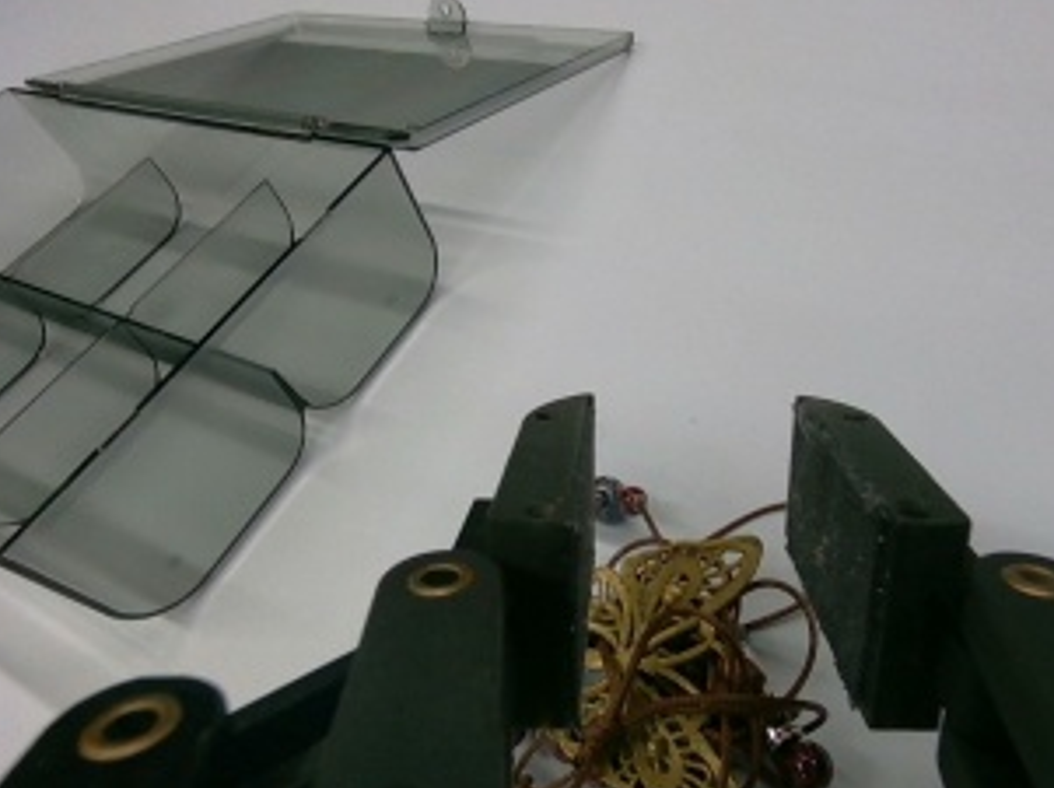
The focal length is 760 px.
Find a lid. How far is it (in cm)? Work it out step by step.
Pixel: (201, 82)
Edge pixels: (131, 108), (621, 50)
Apparent span = √((621 − 131)² + (108 − 50)²) = 493 px
Actual span ≈ 16.4 cm
Distance from the camera = focal length × actual span ÷ apparent span = 760 × 16.4 ÷ 493 = 25.3 cm
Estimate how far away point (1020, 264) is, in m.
0.187
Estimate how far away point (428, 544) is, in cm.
17.3
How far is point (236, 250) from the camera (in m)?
0.230
